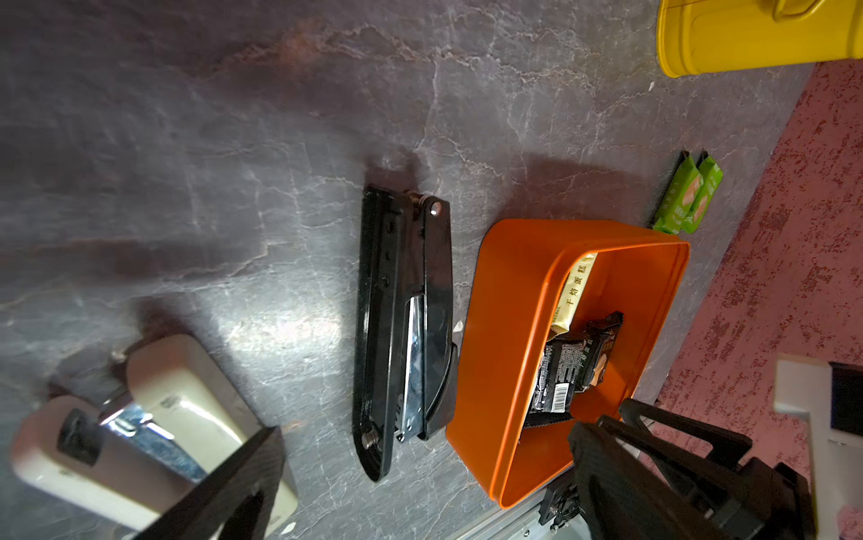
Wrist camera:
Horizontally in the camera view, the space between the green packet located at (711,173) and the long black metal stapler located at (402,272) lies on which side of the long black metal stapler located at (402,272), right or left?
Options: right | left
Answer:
right
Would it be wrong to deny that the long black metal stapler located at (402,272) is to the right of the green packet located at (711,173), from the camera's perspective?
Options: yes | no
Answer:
no
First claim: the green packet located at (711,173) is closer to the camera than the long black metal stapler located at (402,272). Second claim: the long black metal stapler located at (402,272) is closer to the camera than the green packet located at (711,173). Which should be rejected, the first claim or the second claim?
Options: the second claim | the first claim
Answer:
the first claim
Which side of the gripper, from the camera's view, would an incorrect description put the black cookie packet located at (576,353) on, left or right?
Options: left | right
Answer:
left
